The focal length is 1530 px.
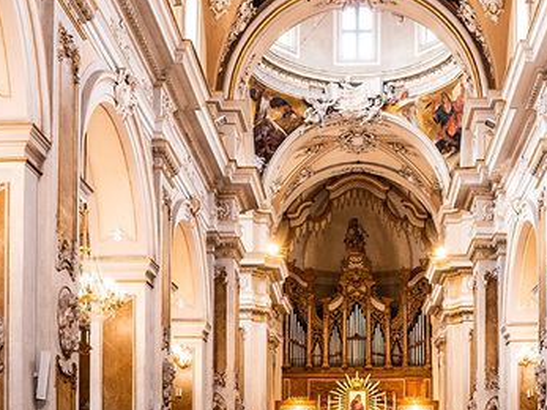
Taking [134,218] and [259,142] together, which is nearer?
[134,218]

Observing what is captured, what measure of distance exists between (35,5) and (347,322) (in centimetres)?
3540

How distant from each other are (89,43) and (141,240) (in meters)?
4.37

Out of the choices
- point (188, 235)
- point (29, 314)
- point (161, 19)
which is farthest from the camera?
point (188, 235)

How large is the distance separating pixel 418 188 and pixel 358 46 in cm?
709

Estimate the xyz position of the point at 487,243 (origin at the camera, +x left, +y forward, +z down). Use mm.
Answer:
(-3903, 27748, 706)

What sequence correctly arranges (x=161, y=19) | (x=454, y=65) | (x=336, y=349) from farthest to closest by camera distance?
(x=336, y=349) > (x=454, y=65) > (x=161, y=19)

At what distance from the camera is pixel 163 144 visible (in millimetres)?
19842

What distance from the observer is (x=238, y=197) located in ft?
95.3

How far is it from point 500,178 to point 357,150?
1267cm

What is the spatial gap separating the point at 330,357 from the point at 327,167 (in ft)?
24.9

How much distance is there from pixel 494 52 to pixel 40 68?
44.7 feet

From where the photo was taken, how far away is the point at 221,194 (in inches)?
1122

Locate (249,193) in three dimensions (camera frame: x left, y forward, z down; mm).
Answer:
(461, 30010, -232)

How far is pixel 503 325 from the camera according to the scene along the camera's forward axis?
25.5 metres

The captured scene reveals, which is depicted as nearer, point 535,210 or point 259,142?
point 535,210

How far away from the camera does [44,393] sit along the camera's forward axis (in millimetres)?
12544

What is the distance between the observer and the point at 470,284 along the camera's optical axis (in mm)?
34461

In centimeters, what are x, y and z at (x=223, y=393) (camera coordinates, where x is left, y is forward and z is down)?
(89, 2737, 334)

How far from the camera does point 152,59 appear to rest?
19743 millimetres

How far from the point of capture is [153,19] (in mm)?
18475

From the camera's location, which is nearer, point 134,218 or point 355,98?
point 134,218

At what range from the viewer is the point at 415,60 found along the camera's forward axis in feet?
114
